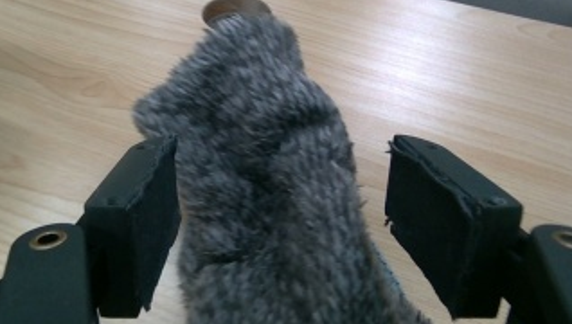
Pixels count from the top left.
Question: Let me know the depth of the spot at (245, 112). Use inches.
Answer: 4.9 inches

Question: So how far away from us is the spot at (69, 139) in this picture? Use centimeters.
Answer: 19.4 centimeters

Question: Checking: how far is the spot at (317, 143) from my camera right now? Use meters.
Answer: 0.117 meters

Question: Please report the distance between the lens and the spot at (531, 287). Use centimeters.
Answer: 6.7 centimeters

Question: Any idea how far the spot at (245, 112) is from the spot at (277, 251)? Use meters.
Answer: 0.045 meters

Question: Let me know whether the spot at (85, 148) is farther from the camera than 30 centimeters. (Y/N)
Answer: N

